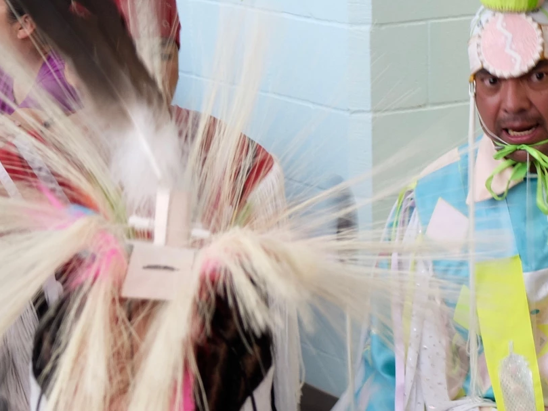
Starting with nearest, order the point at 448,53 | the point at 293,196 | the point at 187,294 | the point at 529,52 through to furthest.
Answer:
the point at 187,294 → the point at 293,196 → the point at 529,52 → the point at 448,53

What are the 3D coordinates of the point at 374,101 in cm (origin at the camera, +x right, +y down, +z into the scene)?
(26, -27, 316)

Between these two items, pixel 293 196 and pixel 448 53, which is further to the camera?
pixel 448 53

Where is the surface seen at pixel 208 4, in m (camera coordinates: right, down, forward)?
(-0.19, -0.59, 3.61)

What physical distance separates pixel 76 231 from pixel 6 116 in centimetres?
16

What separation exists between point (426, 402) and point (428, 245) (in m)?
1.23

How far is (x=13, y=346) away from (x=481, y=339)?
1.02 m

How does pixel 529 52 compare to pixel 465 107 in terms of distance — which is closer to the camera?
pixel 529 52

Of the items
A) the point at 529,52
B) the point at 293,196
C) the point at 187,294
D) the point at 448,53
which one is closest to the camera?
the point at 187,294

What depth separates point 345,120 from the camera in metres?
3.24

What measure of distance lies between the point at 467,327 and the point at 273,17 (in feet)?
3.77

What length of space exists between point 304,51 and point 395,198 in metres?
1.36

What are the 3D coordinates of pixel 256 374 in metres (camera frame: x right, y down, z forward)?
(-0.01, 0.13, 0.96)

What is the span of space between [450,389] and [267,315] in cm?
129

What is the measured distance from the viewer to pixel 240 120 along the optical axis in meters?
1.02

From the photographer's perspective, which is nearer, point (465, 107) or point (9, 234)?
point (9, 234)

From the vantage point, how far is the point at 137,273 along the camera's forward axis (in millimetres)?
920

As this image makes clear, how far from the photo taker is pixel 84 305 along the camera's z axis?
36.1 inches

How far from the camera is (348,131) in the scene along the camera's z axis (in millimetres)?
3241

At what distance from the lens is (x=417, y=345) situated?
2.13 meters

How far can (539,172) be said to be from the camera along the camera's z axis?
211cm

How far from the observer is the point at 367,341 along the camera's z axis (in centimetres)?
219

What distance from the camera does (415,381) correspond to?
2.14 meters
